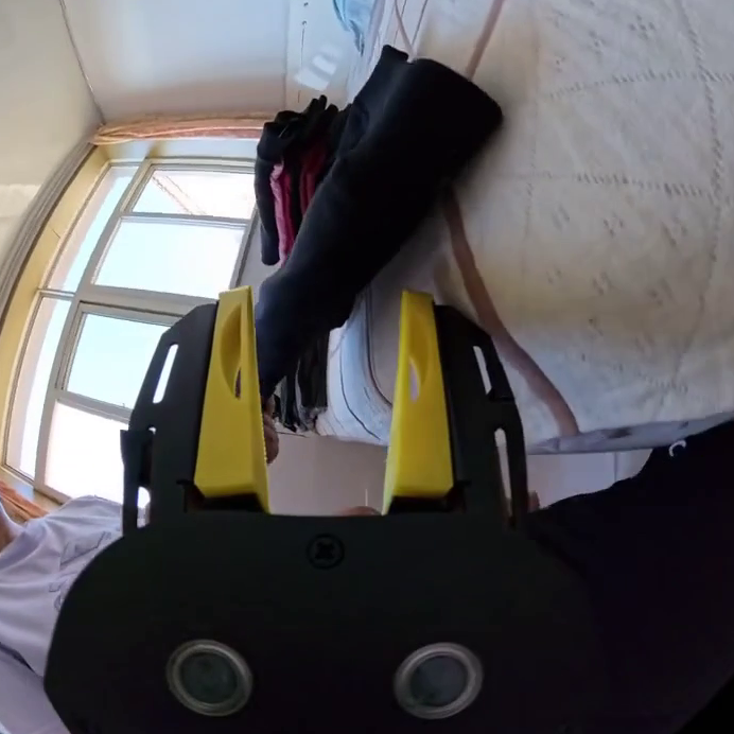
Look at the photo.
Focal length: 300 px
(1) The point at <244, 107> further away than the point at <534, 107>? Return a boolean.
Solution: True
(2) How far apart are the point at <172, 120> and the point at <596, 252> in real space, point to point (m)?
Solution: The straight-line distance between the point at <172, 120> and the point at <596, 252> is 3.09 metres.
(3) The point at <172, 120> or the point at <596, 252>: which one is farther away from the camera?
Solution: Seen from the camera, of the point at <172, 120> and the point at <596, 252> the further one is the point at <172, 120>.
